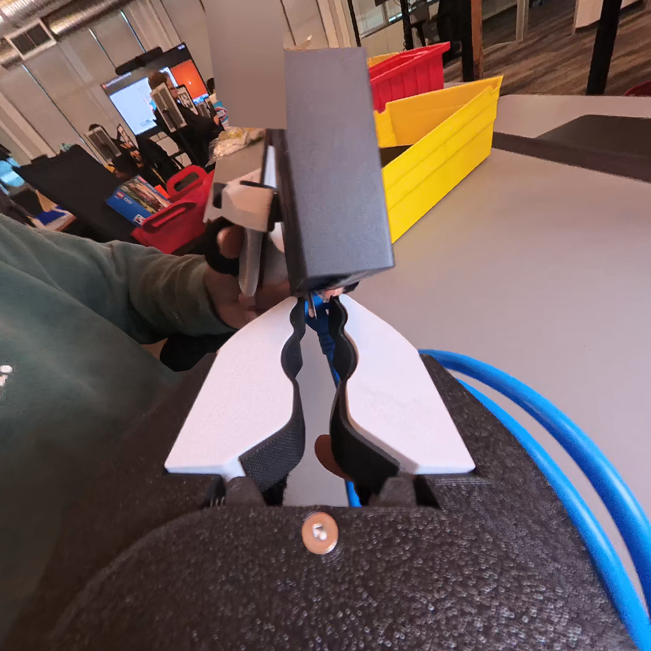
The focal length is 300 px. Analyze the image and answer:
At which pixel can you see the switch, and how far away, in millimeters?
(334, 180), 85 millimeters

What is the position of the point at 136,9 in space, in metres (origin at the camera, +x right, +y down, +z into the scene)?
(-2.949, -4.917, 4.570)

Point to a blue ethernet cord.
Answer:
(577,444)

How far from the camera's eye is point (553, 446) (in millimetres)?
188

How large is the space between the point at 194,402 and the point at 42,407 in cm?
21.2

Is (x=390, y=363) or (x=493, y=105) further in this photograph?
(x=493, y=105)

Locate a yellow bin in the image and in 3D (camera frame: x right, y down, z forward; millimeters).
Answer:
(440, 149), at (148, -231, 395)

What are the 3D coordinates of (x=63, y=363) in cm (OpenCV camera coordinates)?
(-21.1, 3.0, 23.9)

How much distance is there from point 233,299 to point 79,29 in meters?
7.27

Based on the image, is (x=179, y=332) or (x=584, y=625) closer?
(x=584, y=625)

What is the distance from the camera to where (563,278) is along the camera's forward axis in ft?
0.91

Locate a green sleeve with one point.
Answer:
[77, 293]

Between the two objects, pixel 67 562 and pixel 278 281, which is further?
pixel 278 281

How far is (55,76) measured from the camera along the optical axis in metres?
4.68

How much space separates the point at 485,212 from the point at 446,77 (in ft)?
16.09

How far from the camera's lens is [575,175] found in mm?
383

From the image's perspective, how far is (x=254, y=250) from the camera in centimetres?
15.1

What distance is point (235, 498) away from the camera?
0.06 meters

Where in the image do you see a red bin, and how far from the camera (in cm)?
(408, 71), 69.9 cm

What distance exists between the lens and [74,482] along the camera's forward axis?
19.6 centimetres

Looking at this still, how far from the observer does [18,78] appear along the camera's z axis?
179.78 inches

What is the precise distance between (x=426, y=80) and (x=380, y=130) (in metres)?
0.29
